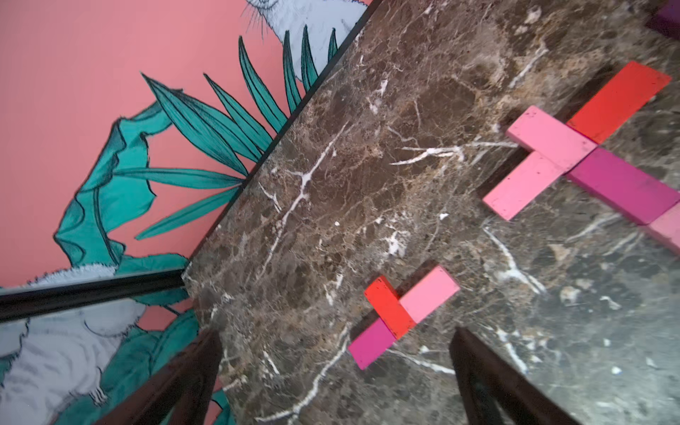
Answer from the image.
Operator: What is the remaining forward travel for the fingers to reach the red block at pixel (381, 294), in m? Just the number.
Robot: 0.147
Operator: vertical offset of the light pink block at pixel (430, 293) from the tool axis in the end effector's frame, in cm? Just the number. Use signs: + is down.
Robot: +10.7
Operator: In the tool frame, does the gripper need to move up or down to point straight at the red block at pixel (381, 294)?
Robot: down
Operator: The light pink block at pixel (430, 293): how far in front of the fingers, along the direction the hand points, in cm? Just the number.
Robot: 12.8
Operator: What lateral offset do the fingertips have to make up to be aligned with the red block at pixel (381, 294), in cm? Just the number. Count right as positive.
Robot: +5.7
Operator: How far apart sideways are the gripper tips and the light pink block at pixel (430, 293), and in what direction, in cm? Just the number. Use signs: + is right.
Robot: +10.5
